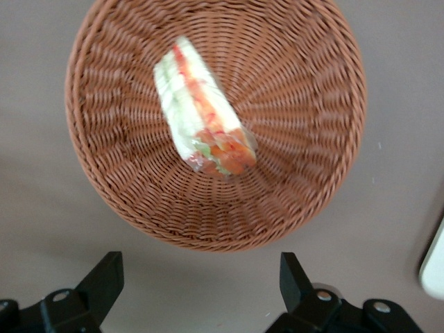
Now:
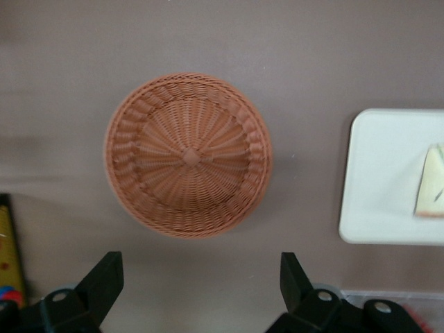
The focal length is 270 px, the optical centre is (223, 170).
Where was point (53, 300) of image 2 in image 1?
on the gripper
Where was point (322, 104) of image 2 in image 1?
out of view
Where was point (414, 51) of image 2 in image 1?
out of view
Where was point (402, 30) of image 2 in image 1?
out of view
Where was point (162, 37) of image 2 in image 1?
out of view
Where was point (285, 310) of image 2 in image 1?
on the gripper
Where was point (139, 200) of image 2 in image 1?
[116, 170]
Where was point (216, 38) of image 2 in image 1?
out of view
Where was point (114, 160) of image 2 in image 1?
[82, 93]
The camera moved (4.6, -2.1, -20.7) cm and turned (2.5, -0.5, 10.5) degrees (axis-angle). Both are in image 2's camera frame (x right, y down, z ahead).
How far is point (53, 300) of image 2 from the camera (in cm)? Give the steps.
Match in image 1: it moves with the camera, so can't triangulate
Estimated depth: about 10.2 cm
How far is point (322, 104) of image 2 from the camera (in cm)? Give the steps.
Match in image 1: out of view, so can't triangulate
Estimated depth: about 50.0 cm
